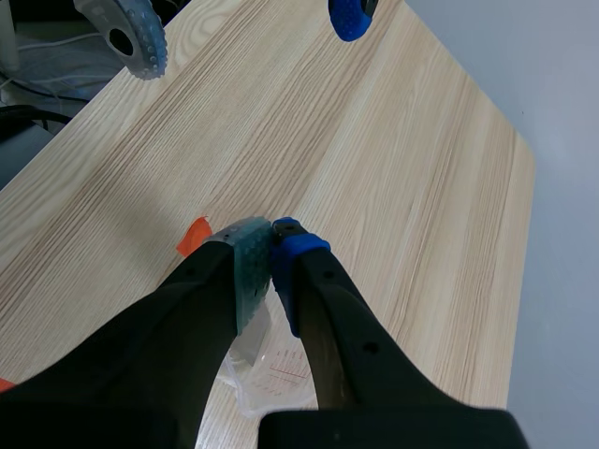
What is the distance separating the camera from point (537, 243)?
0.719 meters

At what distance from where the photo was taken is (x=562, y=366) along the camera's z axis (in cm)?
77.0

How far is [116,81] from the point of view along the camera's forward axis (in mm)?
311

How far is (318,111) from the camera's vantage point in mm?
424

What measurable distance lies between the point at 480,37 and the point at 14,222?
745mm

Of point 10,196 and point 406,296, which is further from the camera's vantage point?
point 406,296

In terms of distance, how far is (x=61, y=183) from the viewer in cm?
27.2

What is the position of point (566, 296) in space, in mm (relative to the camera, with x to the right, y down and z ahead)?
(515, 147, 713)

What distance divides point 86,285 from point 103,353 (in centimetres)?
24.1

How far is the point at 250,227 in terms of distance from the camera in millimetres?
118

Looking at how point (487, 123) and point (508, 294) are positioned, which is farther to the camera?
point (487, 123)

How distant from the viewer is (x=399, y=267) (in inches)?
17.12

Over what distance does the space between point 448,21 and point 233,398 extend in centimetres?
73.8

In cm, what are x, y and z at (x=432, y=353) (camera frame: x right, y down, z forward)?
(15.2, 15.6, 43.4)

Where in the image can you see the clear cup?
(276,379)

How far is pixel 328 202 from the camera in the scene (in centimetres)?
40.2

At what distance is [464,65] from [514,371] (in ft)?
2.303
